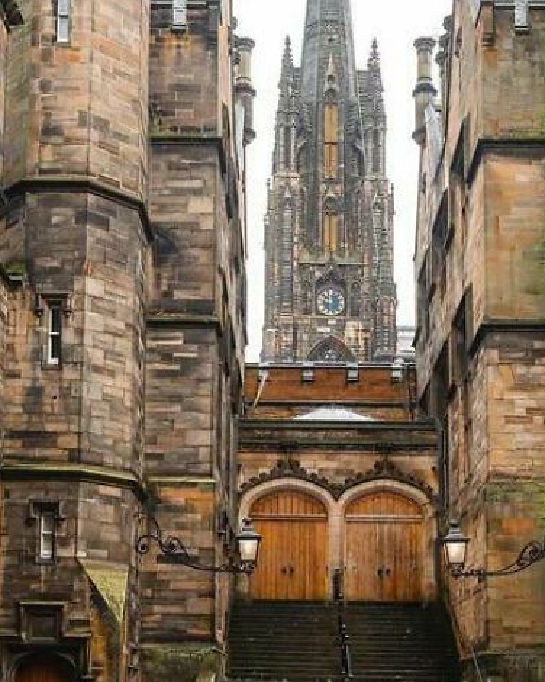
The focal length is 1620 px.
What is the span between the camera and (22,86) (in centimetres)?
2529

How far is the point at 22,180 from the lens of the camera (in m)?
24.7

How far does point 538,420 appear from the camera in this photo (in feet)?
88.6

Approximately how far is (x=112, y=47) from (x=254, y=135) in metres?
20.9

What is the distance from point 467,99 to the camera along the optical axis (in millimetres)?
30602

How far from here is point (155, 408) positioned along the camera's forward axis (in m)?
27.3

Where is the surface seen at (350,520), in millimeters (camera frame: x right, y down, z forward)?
(1731, 3990, 36211)

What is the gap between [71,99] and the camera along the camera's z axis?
25.1 m

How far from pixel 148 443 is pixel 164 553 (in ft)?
6.63

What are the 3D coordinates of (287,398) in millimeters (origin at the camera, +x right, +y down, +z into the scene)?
(435, 1623, 46072)

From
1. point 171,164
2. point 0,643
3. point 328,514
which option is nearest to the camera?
point 0,643

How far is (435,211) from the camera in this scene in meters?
38.1

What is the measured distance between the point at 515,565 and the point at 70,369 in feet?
25.6

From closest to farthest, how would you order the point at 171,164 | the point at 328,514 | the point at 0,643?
the point at 0,643
the point at 171,164
the point at 328,514

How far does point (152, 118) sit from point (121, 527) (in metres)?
7.71

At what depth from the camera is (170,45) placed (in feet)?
94.2

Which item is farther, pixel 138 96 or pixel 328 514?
pixel 328 514

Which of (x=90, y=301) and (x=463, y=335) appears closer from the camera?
(x=90, y=301)

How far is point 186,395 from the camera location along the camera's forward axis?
27429 mm

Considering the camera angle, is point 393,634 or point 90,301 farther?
point 393,634

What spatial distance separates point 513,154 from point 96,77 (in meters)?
7.53

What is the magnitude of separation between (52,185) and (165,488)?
217 inches

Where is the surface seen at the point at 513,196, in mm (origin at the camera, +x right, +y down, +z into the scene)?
(4187, -2503, 27952)
